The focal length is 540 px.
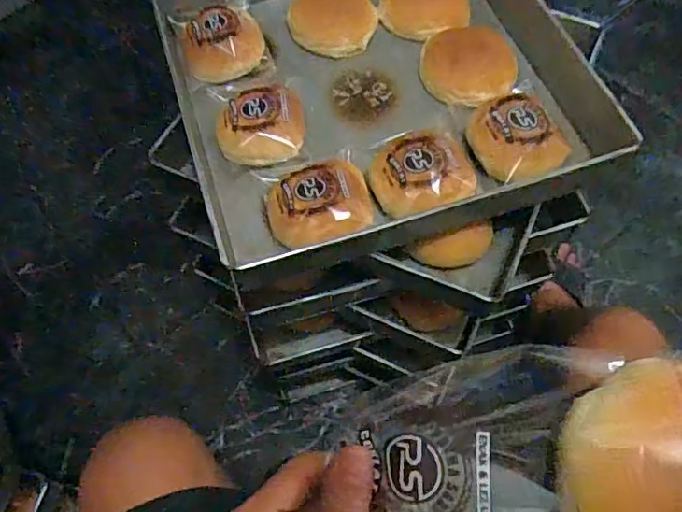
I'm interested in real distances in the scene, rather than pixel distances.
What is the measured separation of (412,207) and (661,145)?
945 mm

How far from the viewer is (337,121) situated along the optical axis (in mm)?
605

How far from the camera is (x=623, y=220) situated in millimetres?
1036

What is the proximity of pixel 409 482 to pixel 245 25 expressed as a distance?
0.558 m

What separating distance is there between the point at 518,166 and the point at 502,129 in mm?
42

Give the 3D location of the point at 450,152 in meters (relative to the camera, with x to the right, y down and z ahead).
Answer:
(0.108, -0.102, 0.540)

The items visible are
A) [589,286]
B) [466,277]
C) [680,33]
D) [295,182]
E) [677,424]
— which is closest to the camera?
[677,424]

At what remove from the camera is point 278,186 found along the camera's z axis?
0.530 metres

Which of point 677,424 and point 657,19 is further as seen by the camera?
point 657,19

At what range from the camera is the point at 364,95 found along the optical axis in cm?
62.8

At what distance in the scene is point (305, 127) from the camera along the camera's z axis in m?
0.595

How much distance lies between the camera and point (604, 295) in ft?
3.426

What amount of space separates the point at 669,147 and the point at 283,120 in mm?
989

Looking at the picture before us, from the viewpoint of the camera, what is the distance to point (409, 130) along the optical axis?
59.3cm

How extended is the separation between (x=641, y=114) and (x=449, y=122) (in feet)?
2.861

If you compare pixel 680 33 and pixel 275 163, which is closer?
pixel 275 163

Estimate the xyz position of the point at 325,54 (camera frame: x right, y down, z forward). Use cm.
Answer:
(-1.9, -24.1, 64.7)

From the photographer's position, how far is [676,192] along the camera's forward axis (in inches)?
44.88

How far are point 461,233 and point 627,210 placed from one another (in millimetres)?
622

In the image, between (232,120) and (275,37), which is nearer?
(232,120)

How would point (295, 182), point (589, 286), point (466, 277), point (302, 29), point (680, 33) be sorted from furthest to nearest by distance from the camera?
point (680, 33), point (589, 286), point (302, 29), point (466, 277), point (295, 182)

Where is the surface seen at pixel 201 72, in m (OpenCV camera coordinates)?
(-0.162, -0.212, 0.621)

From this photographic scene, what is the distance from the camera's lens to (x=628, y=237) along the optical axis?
1039mm
